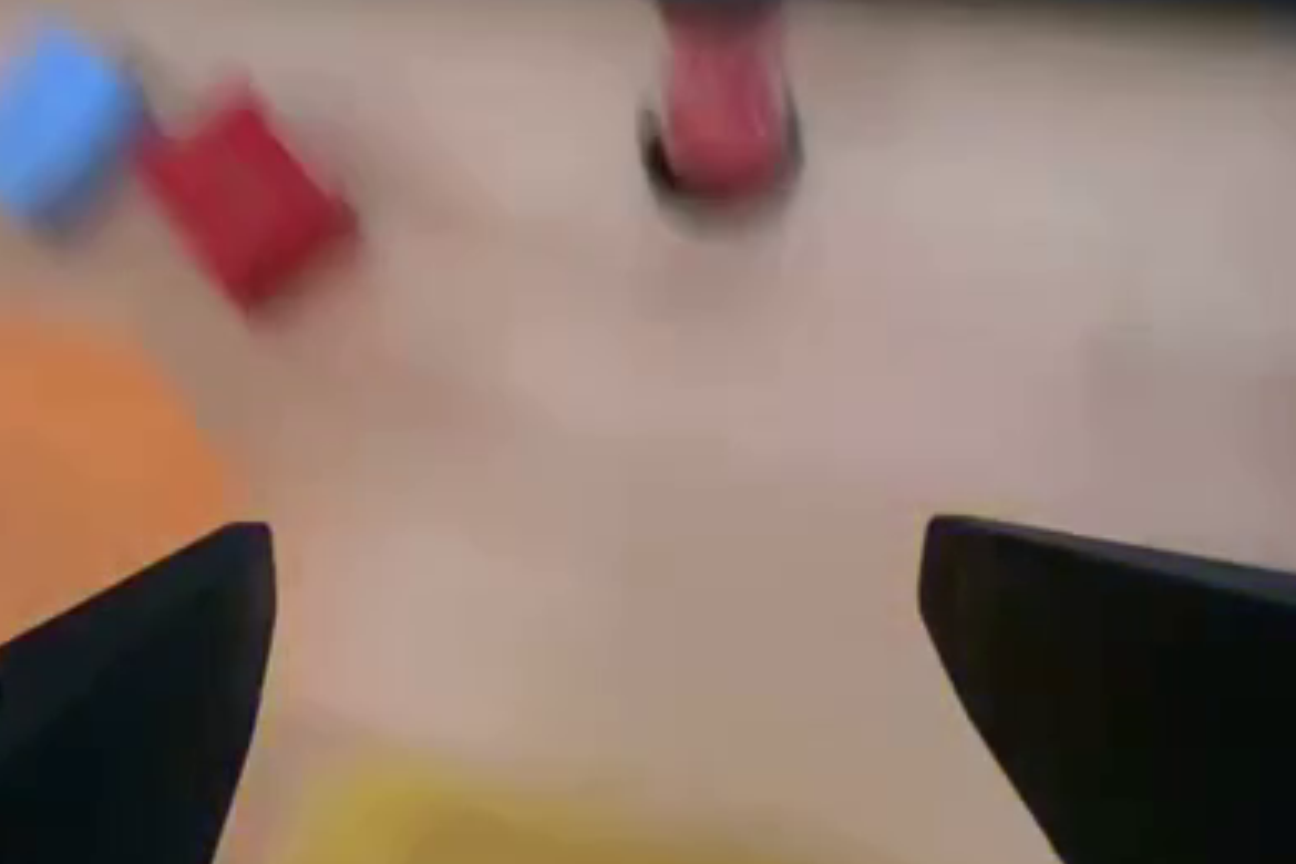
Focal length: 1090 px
How wide must the gripper open to fit around the red charger block at x=260, y=217?
That'd be about 4.0cm.
Could you estimate how far the red charger block at x=260, y=217 is from the camera?
Depth: 31.2cm.
